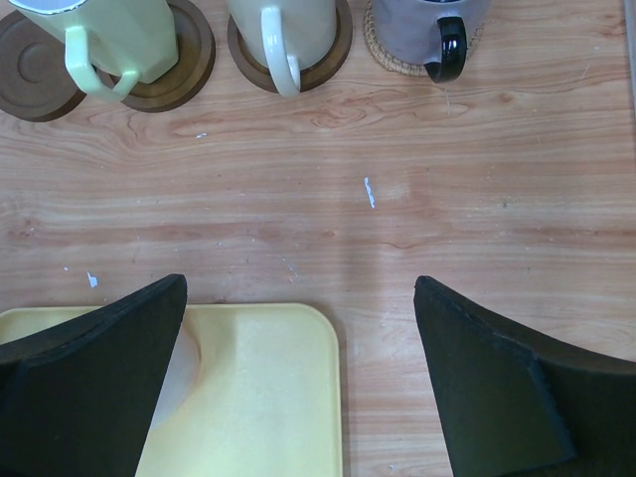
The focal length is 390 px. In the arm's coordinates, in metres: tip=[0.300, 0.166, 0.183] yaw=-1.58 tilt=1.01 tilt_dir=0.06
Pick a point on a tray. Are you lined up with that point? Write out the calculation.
Tray: at (259, 416)
Spot straight below the gripper: (330, 289)
Gap right in the picture ≈ -0.057 m
Gap up in the picture ≈ -0.102 m
Picture right, in the arm's axes = (cos(yaw), sin(yaw)) = (cos(-1.58), sin(-1.58)) = (-0.009, -1.000)
Picture up, in the arm's axes = (-sin(yaw), cos(yaw)) = (1.000, -0.009)
Move = gap right * picture right + gap up * picture up = -0.057 * (-0.009, -1.000) + (-0.102) * (1.000, -0.009) = (-0.101, 0.058) m
Goal = tip + move = (0.300, 0.166) + (-0.101, 0.058) = (0.199, 0.224) m
Distance to move = sqrt((-0.101)^2 + 0.058^2) = 0.116 m
Lined up (within 0.02 m)? 0.116 >= 0.02, so no
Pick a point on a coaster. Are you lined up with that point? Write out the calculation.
Coaster: at (38, 89)
Spot straight below the gripper: (330, 289)
Gap right in the picture ≈ -0.268 m
Gap up in the picture ≈ 0.182 m
Picture right, in the arm's axes = (cos(yaw), sin(yaw)) = (cos(-1.58), sin(-1.58)) = (-0.009, -1.000)
Picture up, in the arm's axes = (-sin(yaw), cos(yaw)) = (1.000, -0.009)
Move = gap right * picture right + gap up * picture up = -0.268 * (-0.009, -1.000) + 0.182 * (1.000, -0.009) = (0.184, 0.266) m
Goal = tip + move = (0.300, 0.166) + (0.184, 0.266) = (0.484, 0.432) m
Distance to move = sqrt(0.184^2 + 0.266^2) = 0.323 m
Lined up (within 0.02 m)? 0.323 >= 0.02, so no
